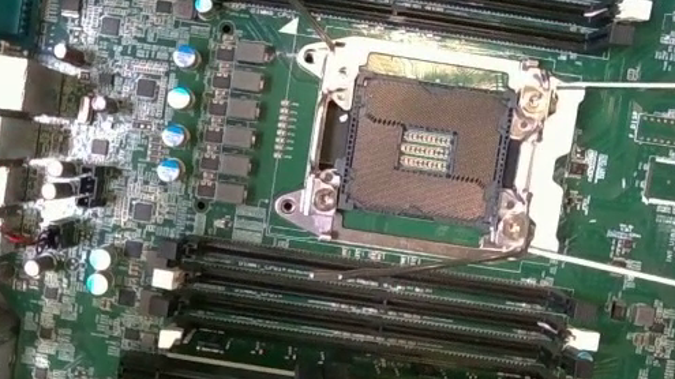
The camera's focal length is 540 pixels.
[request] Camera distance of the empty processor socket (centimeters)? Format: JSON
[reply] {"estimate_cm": 20.1}
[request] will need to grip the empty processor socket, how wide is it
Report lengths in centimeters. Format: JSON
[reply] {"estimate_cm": 5.8}
